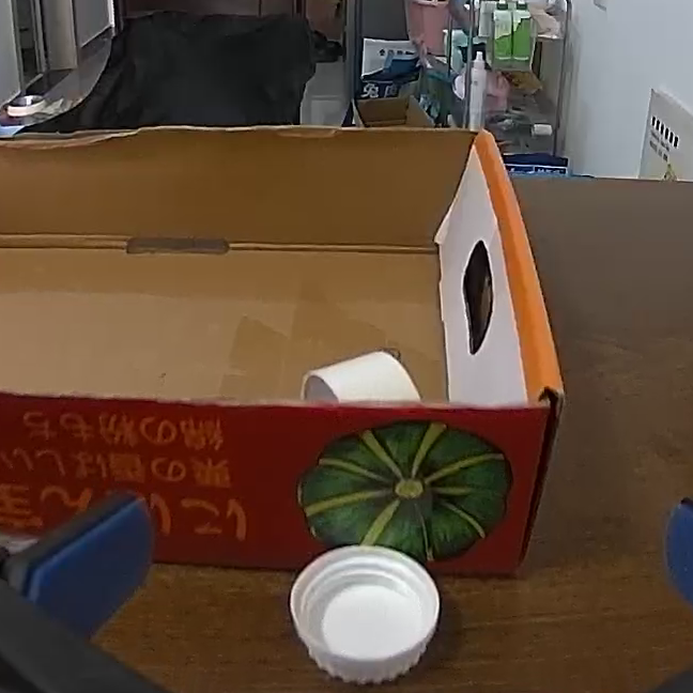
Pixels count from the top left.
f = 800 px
Q1. At what distance from the camera does the white bottle cap located at (365,615) appear, in cm? Number only.
A1. 21

Q2. At which pixel can you see the red cardboard box, and how far away, in cm?
A2. (36,463), 21 centimetres

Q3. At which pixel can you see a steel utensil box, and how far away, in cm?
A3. can't see any steel utensil box

